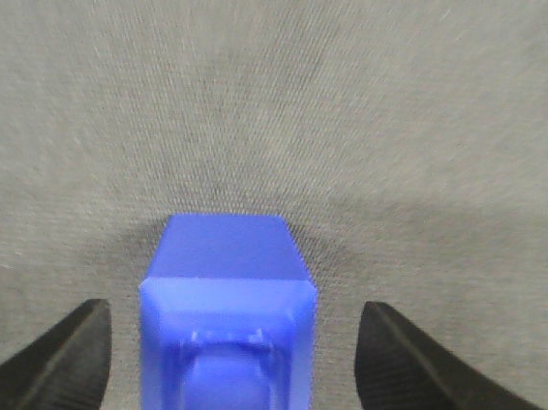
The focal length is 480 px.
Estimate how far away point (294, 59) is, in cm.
18.5
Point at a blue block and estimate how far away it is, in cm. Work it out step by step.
Pixel: (228, 292)
Edges: (141, 328), (313, 331)
Span in pixels = √((313 − 141)² + (331 − 328)²) = 172 px
Real span ≈ 4.5 cm
Distance from the camera = focal length × real span / span in pixels = 480 × 4.5 / 172 = 12.6 cm
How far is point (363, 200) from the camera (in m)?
0.199
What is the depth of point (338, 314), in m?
0.210
